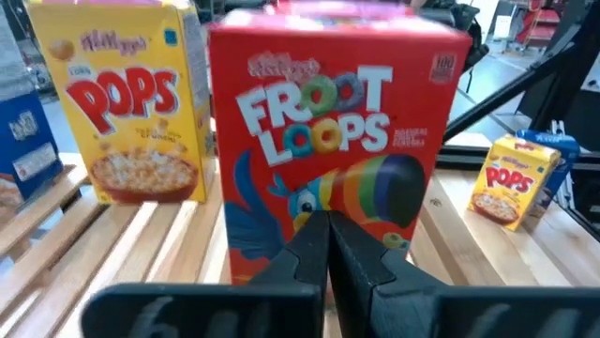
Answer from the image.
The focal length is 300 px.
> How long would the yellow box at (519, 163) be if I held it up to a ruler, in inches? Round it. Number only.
5
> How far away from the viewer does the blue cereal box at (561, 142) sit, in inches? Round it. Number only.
17
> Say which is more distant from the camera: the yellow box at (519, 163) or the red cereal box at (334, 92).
yellow box
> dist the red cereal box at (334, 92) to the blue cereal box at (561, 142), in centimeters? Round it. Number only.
49
